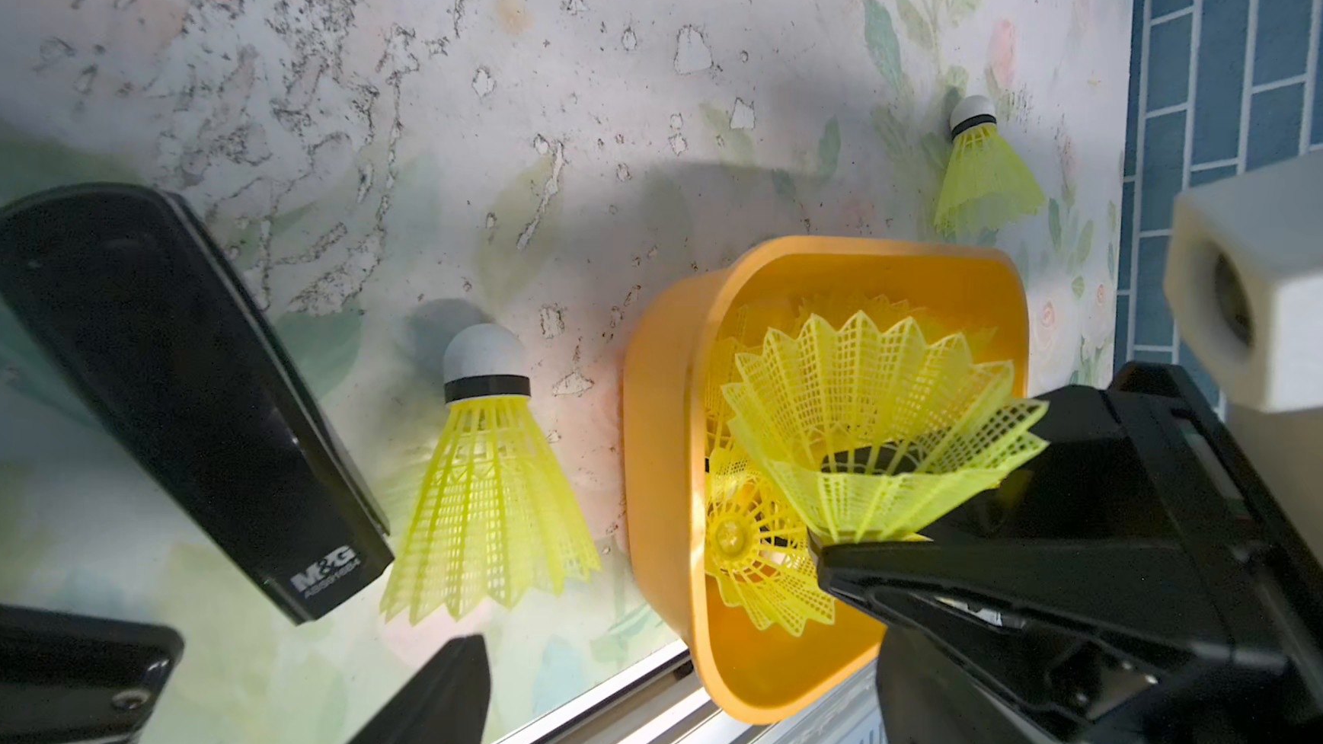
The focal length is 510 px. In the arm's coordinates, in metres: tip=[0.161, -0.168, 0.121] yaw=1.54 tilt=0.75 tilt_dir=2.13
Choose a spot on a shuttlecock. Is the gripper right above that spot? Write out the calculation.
Shuttlecock: pixel (490, 488)
Where the gripper would land: (526, 508)
Gap right in the picture: about -0.009 m
Gap up in the picture: about 0.007 m
Picture right, in the arm's axes = (cos(yaw), sin(yaw)) = (cos(1.54), sin(1.54)) = (0.031, 1.000)
Picture up, in the arm's axes = (-sin(yaw), cos(yaw)) = (-1.000, 0.031)
Move = gap right * picture right + gap up * picture up = -0.009 * (0.031, 1.000) + 0.007 * (-1.000, 0.031) = (-0.007, -0.009) m
New position = tip + move = (0.161, -0.168) + (-0.007, -0.009) = (0.154, -0.177) m
Length of the move = sqrt((-0.007)^2 + (-0.009)^2) = 0.011 m
Lined up (within 0.02 m)? 0.011 < 0.02, so yes
